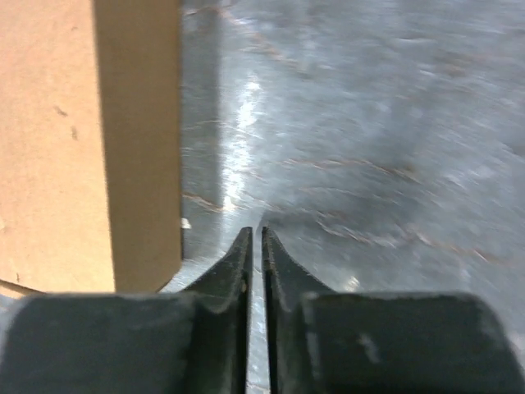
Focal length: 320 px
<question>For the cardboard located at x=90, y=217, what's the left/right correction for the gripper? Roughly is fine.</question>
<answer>left 6 cm</answer>
